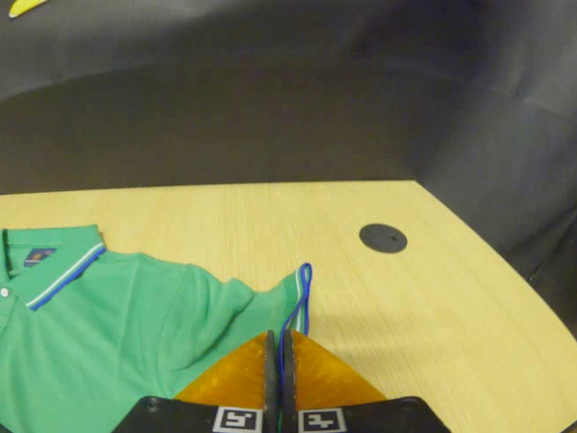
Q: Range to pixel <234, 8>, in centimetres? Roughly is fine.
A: 20 centimetres
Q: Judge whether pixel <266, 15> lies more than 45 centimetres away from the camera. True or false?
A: false
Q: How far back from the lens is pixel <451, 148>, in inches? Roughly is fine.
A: 14 inches
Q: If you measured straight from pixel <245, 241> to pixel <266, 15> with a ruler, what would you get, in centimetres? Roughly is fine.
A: 27 centimetres
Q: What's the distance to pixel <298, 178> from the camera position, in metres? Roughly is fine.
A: 0.39 metres
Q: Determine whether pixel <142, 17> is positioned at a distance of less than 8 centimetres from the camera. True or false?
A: false
